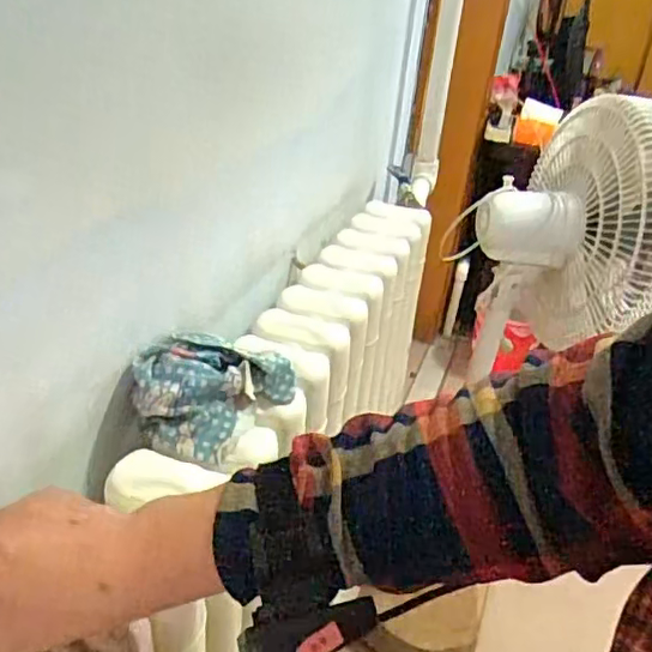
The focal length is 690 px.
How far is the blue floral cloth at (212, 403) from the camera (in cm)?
54.0
